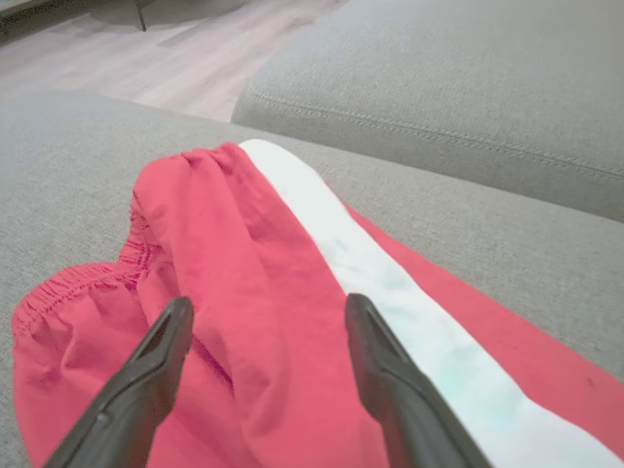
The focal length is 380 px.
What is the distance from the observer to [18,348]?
13.5cm

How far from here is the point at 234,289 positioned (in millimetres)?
141

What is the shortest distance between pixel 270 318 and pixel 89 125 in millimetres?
326

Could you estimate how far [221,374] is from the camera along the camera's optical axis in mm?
133

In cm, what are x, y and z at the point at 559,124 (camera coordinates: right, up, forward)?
(24.3, 10.7, 41.4)

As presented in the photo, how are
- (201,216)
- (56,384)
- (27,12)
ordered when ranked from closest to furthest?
(56,384) < (201,216) < (27,12)

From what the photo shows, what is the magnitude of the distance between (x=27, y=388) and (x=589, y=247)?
300mm

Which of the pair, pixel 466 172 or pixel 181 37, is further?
pixel 181 37

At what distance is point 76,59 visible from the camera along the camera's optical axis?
5.046ft

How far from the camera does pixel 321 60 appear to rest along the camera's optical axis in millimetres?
516

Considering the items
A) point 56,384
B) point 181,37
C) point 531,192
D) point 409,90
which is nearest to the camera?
point 56,384

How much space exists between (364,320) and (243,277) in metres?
0.064

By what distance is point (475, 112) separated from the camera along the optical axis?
1.415 feet

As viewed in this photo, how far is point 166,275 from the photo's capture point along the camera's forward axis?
0.550 feet

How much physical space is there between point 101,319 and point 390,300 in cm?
12.3

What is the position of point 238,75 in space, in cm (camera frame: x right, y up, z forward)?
(-26.8, 56.8, 140.2)

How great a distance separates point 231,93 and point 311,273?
125.1cm

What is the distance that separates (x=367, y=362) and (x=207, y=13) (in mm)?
2297

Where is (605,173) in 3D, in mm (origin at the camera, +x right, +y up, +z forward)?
(274, 55, 391)

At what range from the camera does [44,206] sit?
0.803 ft

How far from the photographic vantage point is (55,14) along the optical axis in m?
2.061

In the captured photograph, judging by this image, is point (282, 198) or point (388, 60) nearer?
point (282, 198)

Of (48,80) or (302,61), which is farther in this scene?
(48,80)
